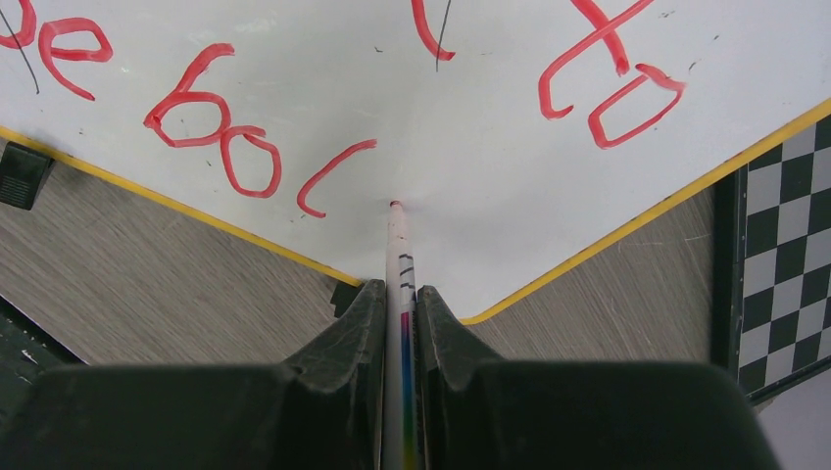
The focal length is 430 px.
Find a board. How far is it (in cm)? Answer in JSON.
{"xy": [278, 113], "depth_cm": 15.7}
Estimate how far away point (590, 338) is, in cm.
34.1
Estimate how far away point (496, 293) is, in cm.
22.2
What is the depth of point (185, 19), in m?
0.132
